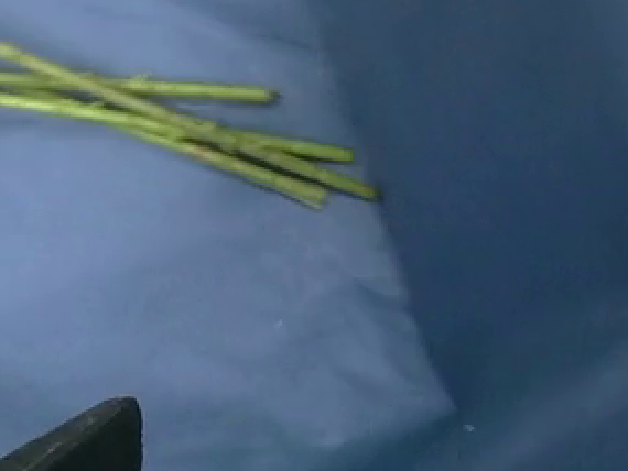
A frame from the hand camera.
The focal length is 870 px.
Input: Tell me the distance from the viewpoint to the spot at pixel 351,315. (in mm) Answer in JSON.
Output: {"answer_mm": 320}
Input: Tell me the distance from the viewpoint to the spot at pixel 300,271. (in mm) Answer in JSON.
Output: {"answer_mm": 319}
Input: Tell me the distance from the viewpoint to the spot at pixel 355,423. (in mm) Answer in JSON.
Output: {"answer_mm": 324}
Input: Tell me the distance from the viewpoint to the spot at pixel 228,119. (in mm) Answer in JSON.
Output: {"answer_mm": 314}
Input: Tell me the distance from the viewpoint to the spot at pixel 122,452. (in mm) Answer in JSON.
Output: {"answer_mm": 143}
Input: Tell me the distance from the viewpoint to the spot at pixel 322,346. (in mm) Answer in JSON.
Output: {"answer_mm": 321}
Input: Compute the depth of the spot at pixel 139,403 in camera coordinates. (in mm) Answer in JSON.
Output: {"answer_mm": 321}
